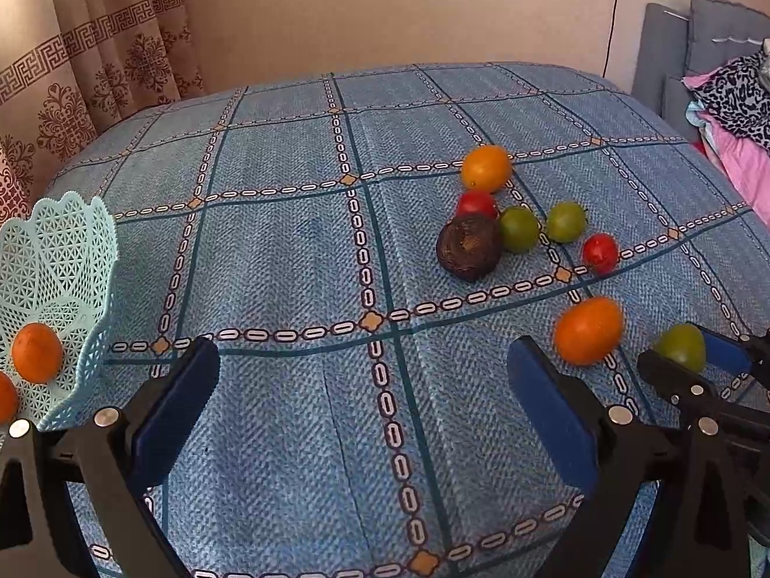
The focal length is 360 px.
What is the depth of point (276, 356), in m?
0.178
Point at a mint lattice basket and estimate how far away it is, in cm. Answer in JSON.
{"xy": [60, 264], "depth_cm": 20.9}
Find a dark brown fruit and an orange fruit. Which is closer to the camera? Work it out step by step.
Dark brown fruit: at (469, 240), depth ≈ 20.1 cm
Orange fruit: at (586, 333), depth ≈ 14.3 cm
Comparison: 14.3 < 20.1
Closer to the camera: orange fruit
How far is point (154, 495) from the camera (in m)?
0.119
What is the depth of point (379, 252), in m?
0.228
